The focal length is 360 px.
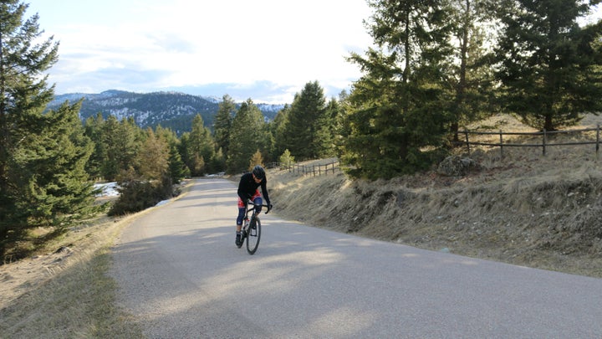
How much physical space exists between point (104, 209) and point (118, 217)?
7.93 m

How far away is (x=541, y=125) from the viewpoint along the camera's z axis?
17172 mm

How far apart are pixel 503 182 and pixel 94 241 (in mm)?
14166

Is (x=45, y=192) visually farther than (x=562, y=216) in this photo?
Yes

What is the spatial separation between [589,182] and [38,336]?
39.3 feet

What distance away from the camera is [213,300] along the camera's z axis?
17.3 feet

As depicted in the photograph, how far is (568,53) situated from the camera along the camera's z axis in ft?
50.4

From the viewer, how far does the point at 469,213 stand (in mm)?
11070

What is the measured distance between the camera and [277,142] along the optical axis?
6869 centimetres

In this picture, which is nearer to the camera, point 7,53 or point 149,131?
point 7,53

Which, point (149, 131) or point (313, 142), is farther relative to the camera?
point (149, 131)

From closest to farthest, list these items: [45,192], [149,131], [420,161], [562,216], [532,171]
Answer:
[562,216], [532,171], [420,161], [45,192], [149,131]

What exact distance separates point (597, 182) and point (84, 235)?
75.7ft

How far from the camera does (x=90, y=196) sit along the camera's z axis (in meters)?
22.1

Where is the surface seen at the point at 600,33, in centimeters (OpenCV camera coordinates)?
(1253, -566, 1520)

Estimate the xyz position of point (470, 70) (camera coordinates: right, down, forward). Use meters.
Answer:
(8.23, -4.80, 17.67)

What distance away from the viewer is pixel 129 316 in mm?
5012

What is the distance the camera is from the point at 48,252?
18.5 m

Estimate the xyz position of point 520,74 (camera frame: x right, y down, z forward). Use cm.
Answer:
(994, -428, 1647)

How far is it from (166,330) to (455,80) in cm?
1703

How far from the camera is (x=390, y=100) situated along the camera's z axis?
1611cm

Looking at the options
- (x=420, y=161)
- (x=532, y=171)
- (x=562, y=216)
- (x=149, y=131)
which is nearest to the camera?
(x=562, y=216)

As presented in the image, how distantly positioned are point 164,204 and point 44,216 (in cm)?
1258
